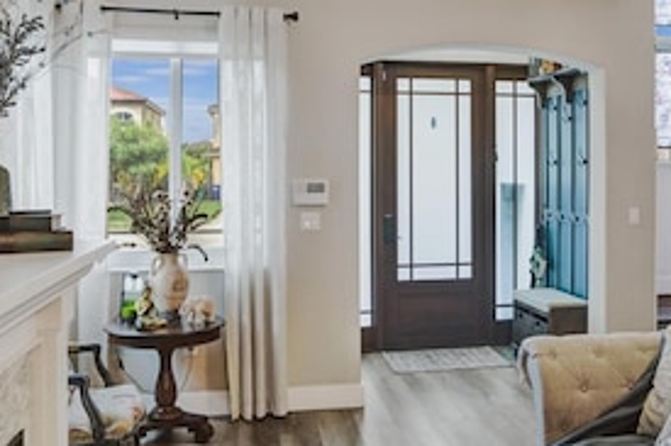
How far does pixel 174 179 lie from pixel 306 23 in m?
1.23

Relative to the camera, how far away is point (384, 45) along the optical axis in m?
4.94

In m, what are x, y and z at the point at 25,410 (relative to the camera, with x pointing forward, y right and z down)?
(2.85, -0.97, 0.60)

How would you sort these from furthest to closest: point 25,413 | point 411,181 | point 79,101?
point 411,181
point 79,101
point 25,413

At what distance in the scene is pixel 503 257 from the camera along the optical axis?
675 centimetres

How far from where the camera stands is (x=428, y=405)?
510 cm

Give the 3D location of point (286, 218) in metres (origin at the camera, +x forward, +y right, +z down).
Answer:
(4.91, -0.26, -0.03)

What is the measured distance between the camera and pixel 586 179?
5.51 meters

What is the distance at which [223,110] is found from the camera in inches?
188

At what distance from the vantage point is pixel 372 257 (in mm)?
6524

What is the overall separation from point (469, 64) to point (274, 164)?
7.81 feet

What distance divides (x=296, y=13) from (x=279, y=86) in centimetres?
46

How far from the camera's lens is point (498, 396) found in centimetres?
527

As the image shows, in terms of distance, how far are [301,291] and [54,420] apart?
221 cm

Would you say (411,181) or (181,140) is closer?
(181,140)

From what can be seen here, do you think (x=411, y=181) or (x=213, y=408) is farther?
(x=411, y=181)

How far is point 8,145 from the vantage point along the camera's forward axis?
4.08 meters

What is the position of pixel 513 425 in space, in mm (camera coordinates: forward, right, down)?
(4654, 1028, 1156)

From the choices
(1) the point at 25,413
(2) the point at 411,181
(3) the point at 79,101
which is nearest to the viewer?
(1) the point at 25,413

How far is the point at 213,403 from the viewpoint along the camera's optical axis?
5039 millimetres

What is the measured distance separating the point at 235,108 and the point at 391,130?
1.95m

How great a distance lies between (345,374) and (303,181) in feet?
3.93
